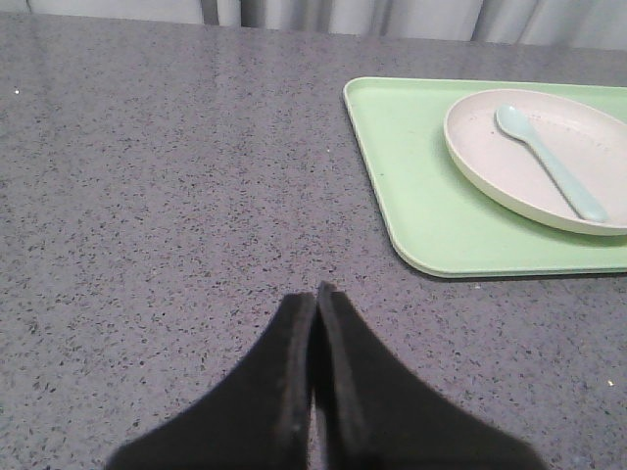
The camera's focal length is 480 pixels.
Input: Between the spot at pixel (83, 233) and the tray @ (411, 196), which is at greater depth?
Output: The tray @ (411, 196)
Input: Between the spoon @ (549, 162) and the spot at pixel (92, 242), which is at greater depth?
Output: The spoon @ (549, 162)
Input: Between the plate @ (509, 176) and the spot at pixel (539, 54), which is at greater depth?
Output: The spot at pixel (539, 54)
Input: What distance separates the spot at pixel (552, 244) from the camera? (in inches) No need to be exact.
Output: 14 inches
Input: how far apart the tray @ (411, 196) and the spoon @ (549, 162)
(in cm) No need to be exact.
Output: 14 centimeters
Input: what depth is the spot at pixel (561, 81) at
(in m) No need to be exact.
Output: 0.58 meters
